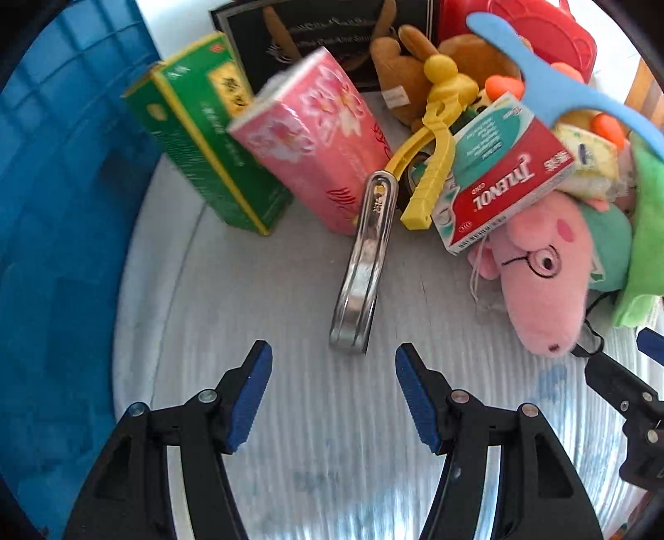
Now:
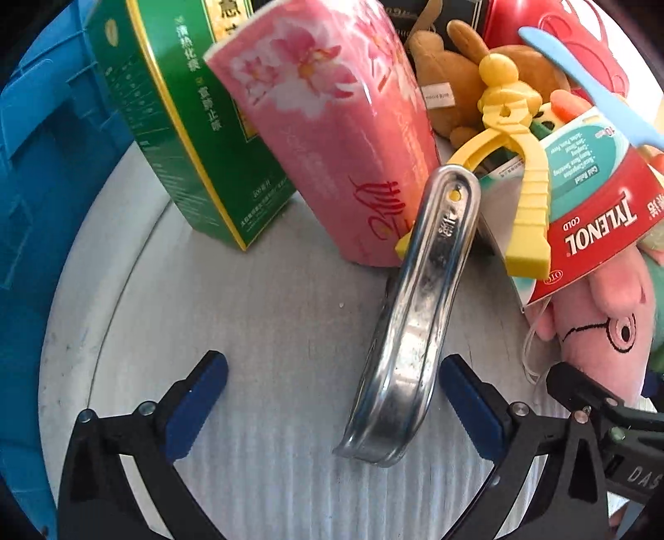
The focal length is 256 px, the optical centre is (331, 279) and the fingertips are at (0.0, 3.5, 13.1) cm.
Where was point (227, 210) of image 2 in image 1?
[254, 211]
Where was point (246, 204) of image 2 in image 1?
[265, 204]
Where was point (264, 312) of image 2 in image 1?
[284, 272]
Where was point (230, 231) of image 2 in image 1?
[257, 224]
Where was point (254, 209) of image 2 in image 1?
[270, 207]
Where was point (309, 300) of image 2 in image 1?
[312, 258]
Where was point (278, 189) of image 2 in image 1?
[284, 191]
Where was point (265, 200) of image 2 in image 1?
[277, 199]
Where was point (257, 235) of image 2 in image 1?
[274, 222]
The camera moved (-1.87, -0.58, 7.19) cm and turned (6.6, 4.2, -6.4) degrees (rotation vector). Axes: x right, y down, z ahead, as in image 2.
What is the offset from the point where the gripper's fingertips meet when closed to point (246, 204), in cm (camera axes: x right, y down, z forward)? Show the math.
In image 1: (265, 204)
Lens distortion: too large to triangulate
Depth ≈ 12.4 cm
Right of the camera ≈ -4.4 cm
Down from the camera ≈ -3.9 cm
From the fingertips = (right, down, depth) - fingertips = (-4.4, -3.9, 12.4) - (0.0, 3.5, 13.1) = (-4.4, -7.4, -0.7) cm
Between the fingers? no
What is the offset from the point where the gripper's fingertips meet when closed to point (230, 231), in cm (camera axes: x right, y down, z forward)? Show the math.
In image 1: (257, 224)
Lens distortion: too large to triangulate
Depth ≈ 12.4 cm
Right of the camera ≈ -5.2 cm
Down from the camera ≈ -2.5 cm
From the fingertips = (right, down, depth) - fingertips = (-5.2, -2.5, 12.4) - (0.0, 3.5, 13.1) = (-5.2, -6.0, -0.7) cm
Between the fingers? no
